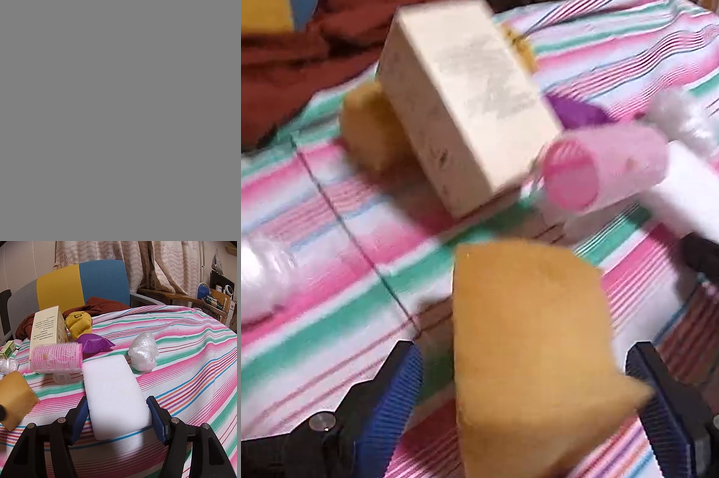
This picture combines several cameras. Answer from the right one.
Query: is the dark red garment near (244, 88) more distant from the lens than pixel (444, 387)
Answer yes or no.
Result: Yes.
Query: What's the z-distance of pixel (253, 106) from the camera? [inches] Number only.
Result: 8.4
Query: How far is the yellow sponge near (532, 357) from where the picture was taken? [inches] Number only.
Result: 3.7
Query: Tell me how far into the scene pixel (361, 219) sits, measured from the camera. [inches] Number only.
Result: 7.5
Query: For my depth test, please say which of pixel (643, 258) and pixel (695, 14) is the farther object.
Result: pixel (695, 14)
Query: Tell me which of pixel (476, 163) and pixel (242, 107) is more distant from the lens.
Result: pixel (242, 107)
